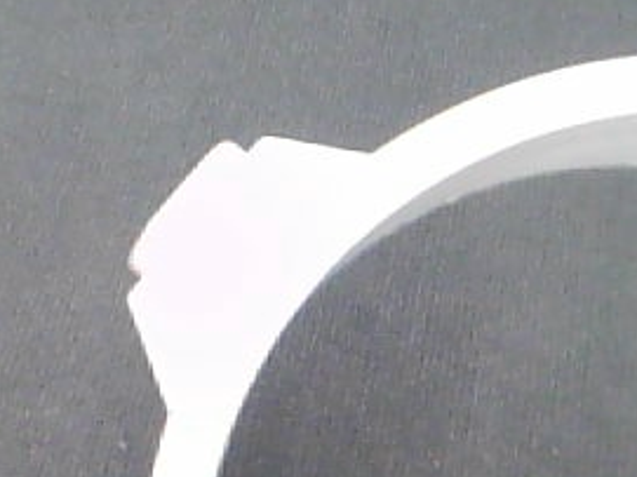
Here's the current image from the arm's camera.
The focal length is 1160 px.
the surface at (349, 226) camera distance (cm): 13
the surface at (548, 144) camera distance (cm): 14
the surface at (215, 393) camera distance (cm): 12
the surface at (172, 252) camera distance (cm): 13
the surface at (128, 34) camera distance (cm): 39
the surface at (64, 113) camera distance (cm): 37
